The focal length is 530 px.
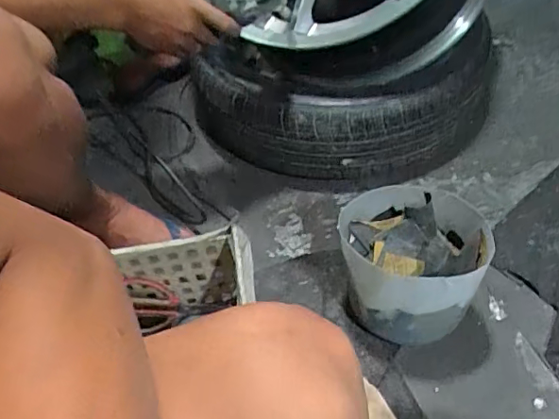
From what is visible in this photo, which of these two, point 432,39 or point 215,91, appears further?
point 215,91

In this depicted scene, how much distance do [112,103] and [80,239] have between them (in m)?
0.811

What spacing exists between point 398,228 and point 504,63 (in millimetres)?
540

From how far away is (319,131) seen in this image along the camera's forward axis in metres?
0.799

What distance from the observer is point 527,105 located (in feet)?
3.057

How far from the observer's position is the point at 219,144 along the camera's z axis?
3.370ft

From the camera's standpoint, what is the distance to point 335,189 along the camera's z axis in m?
0.897

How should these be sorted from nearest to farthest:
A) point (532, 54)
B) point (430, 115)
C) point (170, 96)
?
point (430, 115), point (532, 54), point (170, 96)

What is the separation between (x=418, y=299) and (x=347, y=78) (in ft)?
1.405

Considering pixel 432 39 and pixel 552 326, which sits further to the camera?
pixel 432 39

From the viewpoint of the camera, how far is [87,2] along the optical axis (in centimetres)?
58.0

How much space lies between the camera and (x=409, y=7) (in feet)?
2.154

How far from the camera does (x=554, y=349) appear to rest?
0.637 metres

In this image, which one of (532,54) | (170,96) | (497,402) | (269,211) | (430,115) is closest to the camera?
(497,402)

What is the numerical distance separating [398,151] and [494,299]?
265mm

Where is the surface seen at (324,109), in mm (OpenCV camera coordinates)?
(66, -146, 773)

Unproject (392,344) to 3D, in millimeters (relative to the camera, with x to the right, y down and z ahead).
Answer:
(142, 171, 662)

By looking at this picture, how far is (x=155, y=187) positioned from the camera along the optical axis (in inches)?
37.94

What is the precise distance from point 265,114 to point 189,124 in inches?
10.97

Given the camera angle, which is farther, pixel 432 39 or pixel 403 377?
pixel 432 39

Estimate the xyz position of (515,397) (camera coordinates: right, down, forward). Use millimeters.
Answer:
(278, 222, 611)

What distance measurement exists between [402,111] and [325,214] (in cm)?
20.1

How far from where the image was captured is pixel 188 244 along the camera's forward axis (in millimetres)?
666
